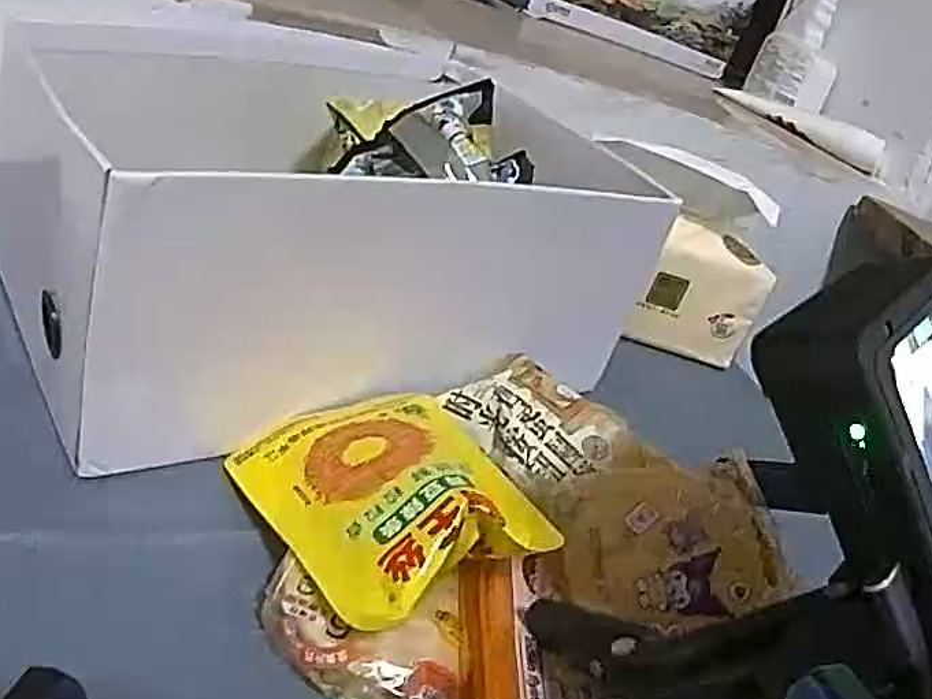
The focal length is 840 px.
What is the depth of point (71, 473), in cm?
28.7
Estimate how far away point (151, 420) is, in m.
0.289
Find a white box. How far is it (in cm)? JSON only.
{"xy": [196, 289], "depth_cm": 26.4}
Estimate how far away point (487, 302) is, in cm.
35.7
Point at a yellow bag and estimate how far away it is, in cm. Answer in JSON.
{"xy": [378, 493], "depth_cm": 27.5}
